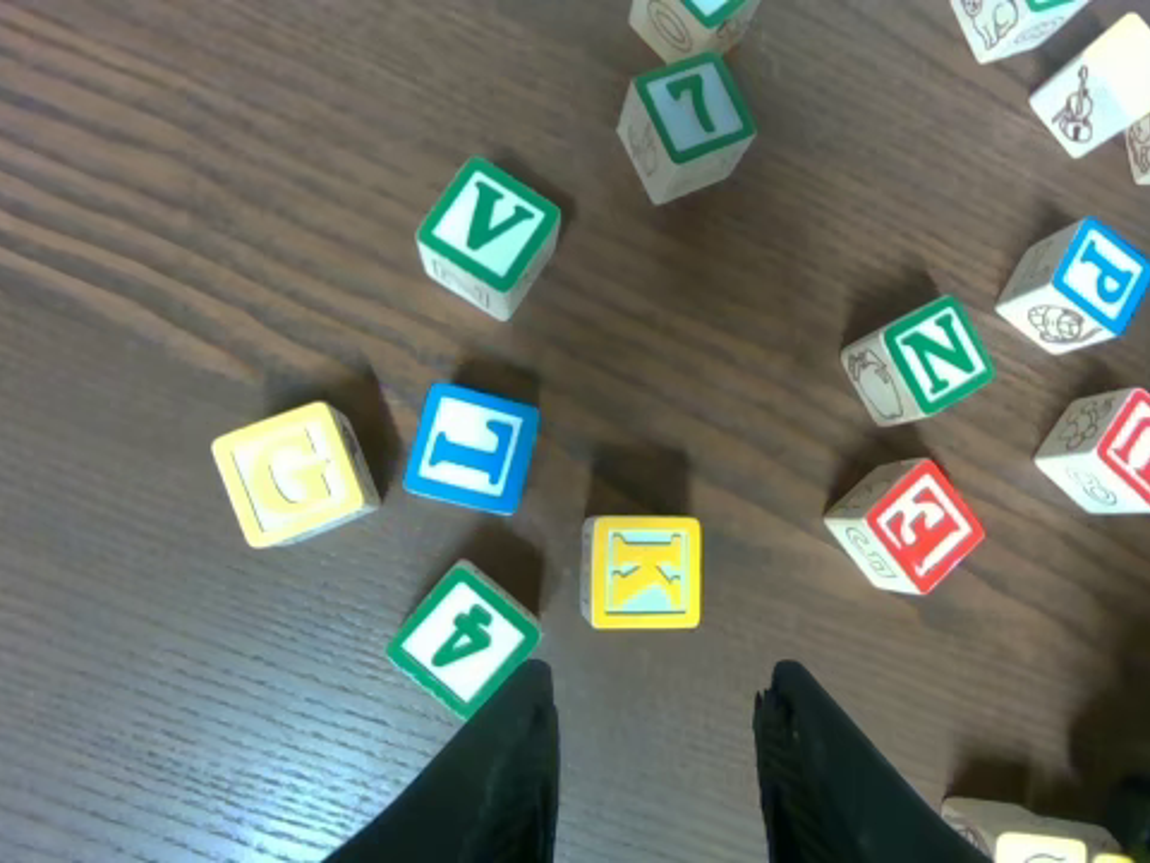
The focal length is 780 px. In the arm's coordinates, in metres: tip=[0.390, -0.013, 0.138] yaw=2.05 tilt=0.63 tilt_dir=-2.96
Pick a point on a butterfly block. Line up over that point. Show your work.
Butterfly block: pixel (468, 636)
Where the gripper would land: (548, 611)
Offset right in the image: about -0.022 m
Offset up in the image: about -0.004 m
Image right, in the arm's axes = (cos(yaw), sin(yaw)) = (cos(2.05), sin(2.05)) = (-0.461, 0.887)
Image up, in the arm's axes = (-sin(yaw), cos(yaw)) = (-0.887, -0.461)
Move = offset right * image right + offset up * image up = -0.022 * (-0.461, 0.887) + (-0.004) * (-0.887, -0.461) = (0.014, -0.018) m
New position = tip + move = (0.390, -0.013) + (0.014, -0.018) = (0.404, -0.031) m
Distance to move = sqrt(0.014^2 + (-0.018)^2) = 0.023 m
Lined up to begin with (within 0.02 m)? 0.023 >= 0.02, so no
